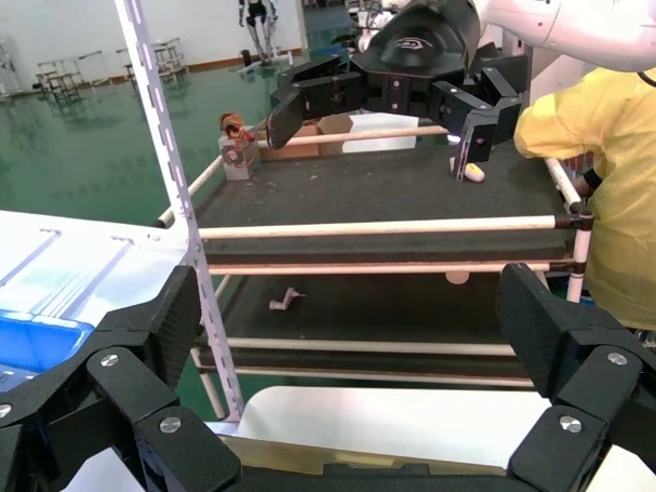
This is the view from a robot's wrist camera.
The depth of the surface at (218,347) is 0.755 meters.
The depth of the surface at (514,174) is 1.349 meters.
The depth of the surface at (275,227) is 1.158 meters.
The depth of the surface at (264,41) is 6.129 meters.
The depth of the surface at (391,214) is 1.238 meters.
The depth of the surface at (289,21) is 6.054 meters.
